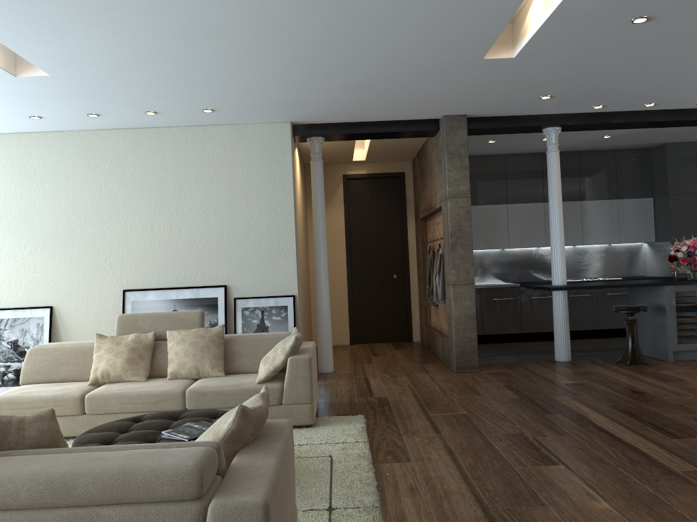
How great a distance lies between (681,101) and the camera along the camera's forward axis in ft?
22.6

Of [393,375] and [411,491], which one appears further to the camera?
[393,375]

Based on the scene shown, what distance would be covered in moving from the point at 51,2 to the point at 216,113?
278cm

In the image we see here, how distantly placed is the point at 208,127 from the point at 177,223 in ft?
3.82

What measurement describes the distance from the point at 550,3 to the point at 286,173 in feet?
11.7

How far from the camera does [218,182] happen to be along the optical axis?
697 centimetres

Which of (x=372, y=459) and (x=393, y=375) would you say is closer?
(x=372, y=459)

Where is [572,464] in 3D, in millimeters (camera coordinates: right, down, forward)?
(1380, 1254, 3714)

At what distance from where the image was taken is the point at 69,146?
6942 millimetres

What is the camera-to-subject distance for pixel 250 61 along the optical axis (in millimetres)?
4933

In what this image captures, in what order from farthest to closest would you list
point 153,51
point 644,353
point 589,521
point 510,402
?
point 644,353 → point 510,402 → point 153,51 → point 589,521

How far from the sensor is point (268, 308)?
6.92m

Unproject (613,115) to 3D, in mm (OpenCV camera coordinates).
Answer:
(3231, -1771, 7356)

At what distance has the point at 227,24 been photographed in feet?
13.7

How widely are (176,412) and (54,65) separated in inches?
116

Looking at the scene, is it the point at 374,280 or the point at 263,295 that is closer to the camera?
the point at 263,295

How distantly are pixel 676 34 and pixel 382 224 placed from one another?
227 inches

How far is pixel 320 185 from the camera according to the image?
741cm

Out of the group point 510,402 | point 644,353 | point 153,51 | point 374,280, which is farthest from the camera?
point 374,280

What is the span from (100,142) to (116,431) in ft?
14.3

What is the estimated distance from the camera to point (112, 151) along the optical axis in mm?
6948

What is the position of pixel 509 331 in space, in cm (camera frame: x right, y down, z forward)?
(248, 108, 929)

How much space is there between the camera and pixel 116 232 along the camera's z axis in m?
6.94
